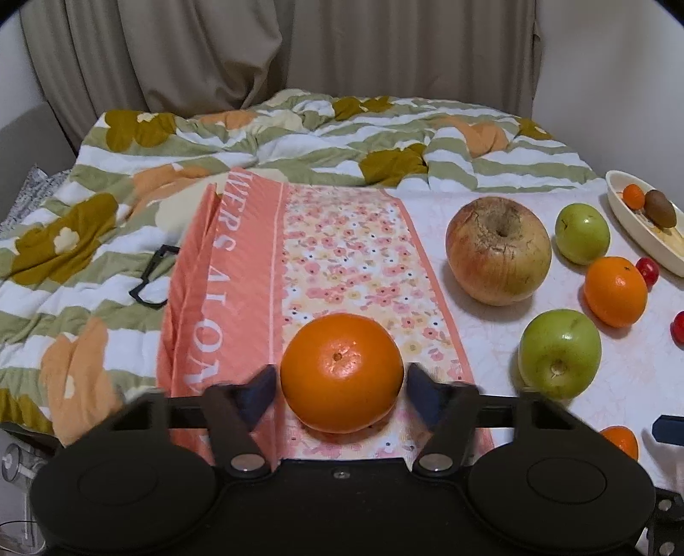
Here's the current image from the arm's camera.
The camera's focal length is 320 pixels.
<question>Tell me how far into the scene the orange near (x=340, y=367) sits, measured from the camera.</question>
<answer>Roughly 127 mm</answer>
<question>How wide is the orange near (x=340, y=367) from the gripper's point of view?</question>
<answer>Roughly 54 mm</answer>
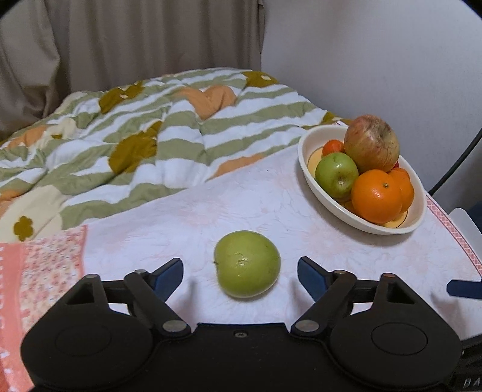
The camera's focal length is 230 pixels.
<question>Tell me how far into the scene the bowl near (x=318, y=135) sits, measured from the camera.</question>
<answer>Roughly 302 mm</answer>
<question>How wide is the green apple near (x=246, y=259) from the gripper's point of view?</question>
<answer>Roughly 51 mm</answer>
